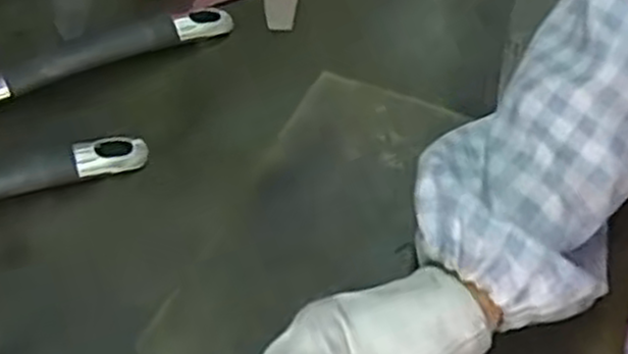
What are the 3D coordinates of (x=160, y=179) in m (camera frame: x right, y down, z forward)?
(-0.093, 0.000, 0.502)

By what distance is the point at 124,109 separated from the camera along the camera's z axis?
20.71 inches

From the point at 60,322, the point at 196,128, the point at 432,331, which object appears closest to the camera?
the point at 432,331

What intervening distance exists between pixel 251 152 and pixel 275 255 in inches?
3.00

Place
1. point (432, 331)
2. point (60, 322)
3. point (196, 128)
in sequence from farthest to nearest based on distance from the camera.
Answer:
point (196, 128)
point (60, 322)
point (432, 331)

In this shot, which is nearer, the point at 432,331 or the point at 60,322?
the point at 432,331

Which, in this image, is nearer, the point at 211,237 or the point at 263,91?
the point at 211,237

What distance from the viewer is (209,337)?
0.443 m

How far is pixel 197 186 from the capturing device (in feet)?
1.626

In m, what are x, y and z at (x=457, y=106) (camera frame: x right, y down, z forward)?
(0.092, -0.046, 0.515)

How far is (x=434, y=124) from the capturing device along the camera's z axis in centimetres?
50.8

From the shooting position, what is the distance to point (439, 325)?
367mm

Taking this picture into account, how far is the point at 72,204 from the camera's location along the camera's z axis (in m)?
0.486

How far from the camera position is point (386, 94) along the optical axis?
20.45 inches

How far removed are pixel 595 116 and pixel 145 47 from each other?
11.64 inches

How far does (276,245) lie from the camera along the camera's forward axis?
1.529 feet

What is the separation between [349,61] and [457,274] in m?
0.200

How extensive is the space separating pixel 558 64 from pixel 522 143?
49mm

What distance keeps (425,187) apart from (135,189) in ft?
0.607

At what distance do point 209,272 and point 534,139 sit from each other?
0.629ft

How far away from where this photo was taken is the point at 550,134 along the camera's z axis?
401 millimetres

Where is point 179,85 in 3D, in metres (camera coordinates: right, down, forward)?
(-0.089, -0.062, 0.540)
